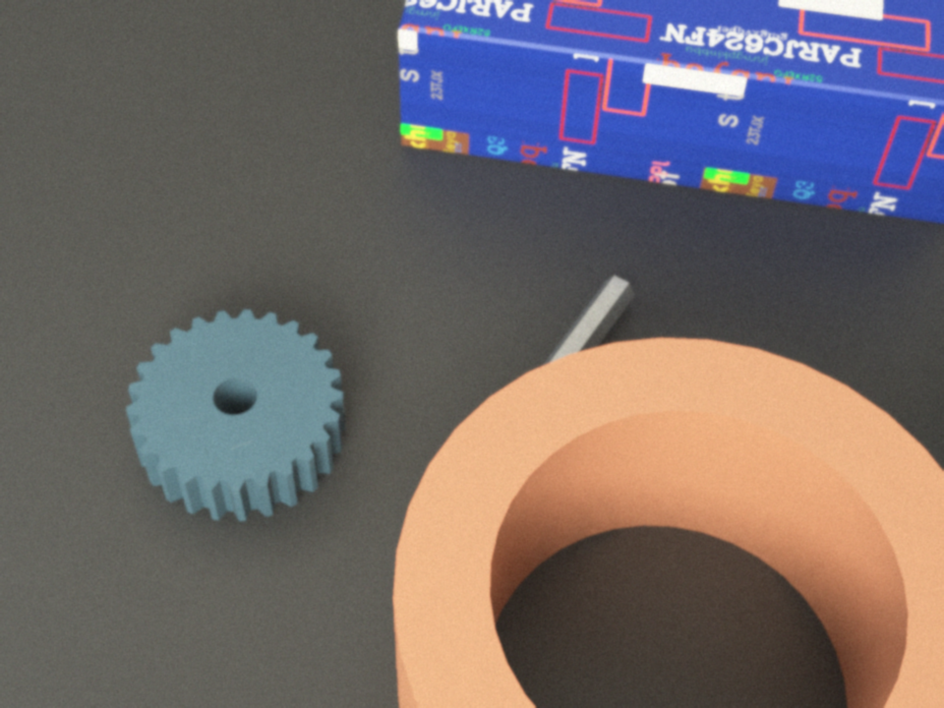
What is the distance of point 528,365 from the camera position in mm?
359

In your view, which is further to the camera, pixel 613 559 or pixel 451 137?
pixel 451 137

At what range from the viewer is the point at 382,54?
0.42m

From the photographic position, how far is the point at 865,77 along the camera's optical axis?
35.6 centimetres

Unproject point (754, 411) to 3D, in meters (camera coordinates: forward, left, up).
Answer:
(0.296, -0.056, -0.011)

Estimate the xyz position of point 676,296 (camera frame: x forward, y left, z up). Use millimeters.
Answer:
(372, -50, 14)

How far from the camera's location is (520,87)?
1.219 ft

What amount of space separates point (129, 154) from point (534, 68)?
110 mm

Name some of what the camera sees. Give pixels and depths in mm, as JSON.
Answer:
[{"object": "gear", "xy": [249, 442], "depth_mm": 330}]

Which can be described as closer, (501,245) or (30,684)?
(30,684)

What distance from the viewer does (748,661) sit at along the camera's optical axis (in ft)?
1.04

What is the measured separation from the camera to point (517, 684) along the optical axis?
0.865 feet

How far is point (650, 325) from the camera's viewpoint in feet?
1.20

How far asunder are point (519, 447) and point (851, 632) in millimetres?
81

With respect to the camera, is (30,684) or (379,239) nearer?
(30,684)

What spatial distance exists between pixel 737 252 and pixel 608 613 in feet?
0.35

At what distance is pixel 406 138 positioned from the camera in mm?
394

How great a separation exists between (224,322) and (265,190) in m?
0.05
